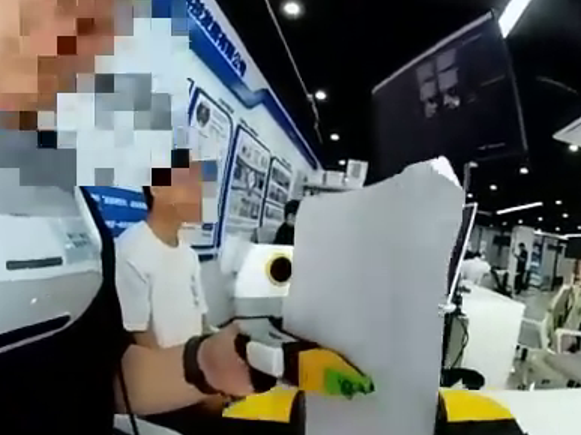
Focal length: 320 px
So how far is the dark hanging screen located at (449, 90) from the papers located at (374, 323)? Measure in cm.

~74.0cm

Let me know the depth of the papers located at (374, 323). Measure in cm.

~18.2cm

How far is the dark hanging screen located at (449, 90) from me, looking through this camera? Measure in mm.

~697mm

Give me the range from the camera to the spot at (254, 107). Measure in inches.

~117.0in

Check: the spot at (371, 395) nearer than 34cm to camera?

yes

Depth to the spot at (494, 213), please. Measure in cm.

~451.3cm

